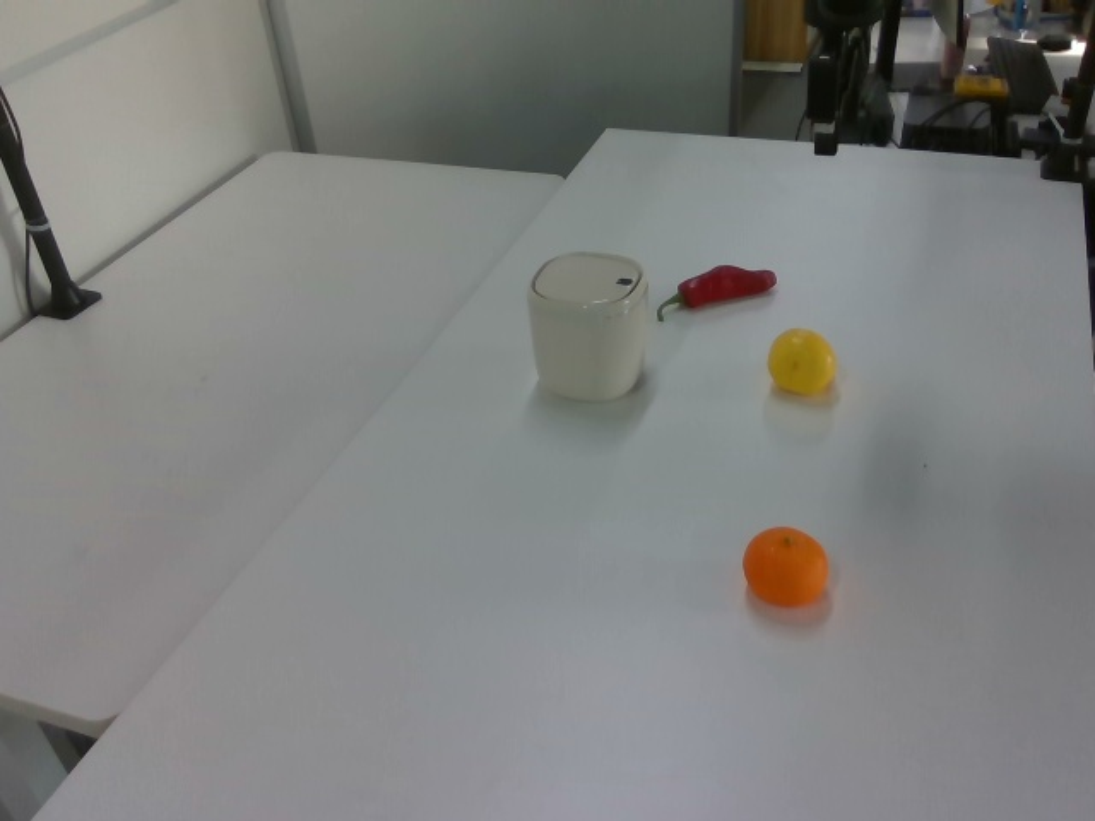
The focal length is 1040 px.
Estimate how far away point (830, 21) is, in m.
0.957
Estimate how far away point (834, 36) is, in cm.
96.3
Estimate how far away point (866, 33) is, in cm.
103.7
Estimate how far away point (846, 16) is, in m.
0.949
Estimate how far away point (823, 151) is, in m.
1.020
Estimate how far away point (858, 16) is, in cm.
95.0
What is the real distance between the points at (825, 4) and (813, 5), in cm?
1.3
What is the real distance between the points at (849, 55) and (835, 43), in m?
0.026
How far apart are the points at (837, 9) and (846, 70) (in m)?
0.061
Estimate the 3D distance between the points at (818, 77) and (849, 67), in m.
0.045
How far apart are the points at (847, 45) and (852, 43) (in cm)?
2.0
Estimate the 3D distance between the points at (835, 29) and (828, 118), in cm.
7.9
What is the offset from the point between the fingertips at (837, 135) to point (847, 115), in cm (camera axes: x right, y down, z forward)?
1.7, -2.7, 2.3
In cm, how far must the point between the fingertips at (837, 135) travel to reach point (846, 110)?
4.1
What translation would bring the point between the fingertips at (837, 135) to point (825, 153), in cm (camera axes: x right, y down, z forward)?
-2.1, 2.5, -3.2
